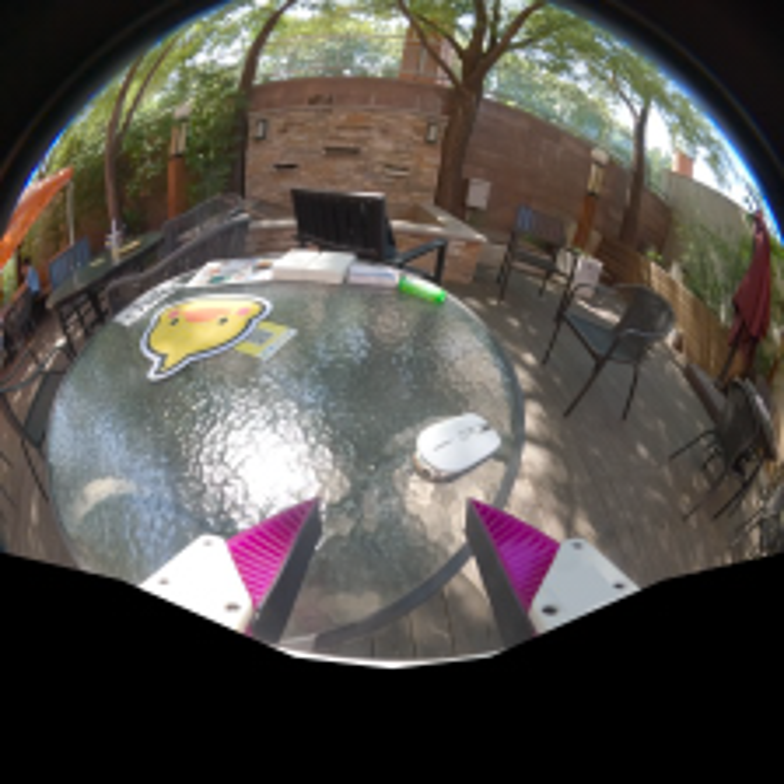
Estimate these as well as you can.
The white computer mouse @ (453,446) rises 19 mm from the work surface.
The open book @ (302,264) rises 34 mm from the work surface.
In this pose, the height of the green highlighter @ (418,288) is 26 mm.
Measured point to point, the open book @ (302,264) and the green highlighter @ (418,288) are 242 mm apart.
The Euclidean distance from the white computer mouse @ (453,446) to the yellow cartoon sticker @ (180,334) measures 440 mm.
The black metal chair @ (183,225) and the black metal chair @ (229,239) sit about 1460 mm from each other.
